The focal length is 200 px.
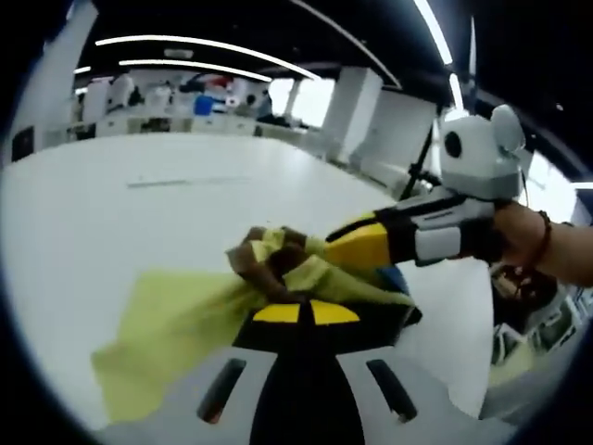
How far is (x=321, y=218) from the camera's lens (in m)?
0.347

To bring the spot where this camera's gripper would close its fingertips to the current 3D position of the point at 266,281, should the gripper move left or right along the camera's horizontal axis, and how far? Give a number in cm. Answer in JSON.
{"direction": "left", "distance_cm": 2.1}

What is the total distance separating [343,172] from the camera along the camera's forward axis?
2.479ft

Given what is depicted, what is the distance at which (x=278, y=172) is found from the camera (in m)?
0.513

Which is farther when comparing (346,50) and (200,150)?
(346,50)

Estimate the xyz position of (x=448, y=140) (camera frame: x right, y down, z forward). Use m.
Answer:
(0.118, -0.063, 0.120)

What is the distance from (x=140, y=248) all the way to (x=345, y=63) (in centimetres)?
512.3

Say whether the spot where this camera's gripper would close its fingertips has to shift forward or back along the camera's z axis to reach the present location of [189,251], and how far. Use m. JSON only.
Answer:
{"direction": "forward", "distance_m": 0.059}

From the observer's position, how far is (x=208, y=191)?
315mm

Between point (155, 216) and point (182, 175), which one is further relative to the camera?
point (182, 175)

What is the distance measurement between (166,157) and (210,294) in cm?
44.5

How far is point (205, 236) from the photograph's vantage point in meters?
0.213

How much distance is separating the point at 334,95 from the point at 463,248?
15.881ft

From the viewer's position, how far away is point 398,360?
0.049m

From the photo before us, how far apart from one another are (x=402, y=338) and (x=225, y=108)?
5.496 meters

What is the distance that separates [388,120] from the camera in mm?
4032

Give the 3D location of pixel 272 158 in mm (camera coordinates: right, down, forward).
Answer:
(-105, -197, 637)

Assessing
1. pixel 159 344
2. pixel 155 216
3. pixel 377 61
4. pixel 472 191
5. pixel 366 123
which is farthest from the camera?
pixel 366 123

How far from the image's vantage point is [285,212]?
1.066ft

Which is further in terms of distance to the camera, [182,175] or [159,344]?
[182,175]

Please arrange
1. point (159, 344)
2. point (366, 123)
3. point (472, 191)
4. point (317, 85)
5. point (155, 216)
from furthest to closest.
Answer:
point (317, 85) → point (366, 123) → point (155, 216) → point (472, 191) → point (159, 344)

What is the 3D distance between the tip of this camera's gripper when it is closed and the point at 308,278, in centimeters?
1.2

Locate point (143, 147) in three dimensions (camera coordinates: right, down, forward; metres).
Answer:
(-0.502, -0.218, 0.433)

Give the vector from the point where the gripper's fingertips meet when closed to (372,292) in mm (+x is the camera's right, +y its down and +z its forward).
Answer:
(52, 4, 5)

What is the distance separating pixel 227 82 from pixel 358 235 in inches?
254.49

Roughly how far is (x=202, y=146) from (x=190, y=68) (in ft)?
19.698

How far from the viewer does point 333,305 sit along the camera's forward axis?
0.343 ft
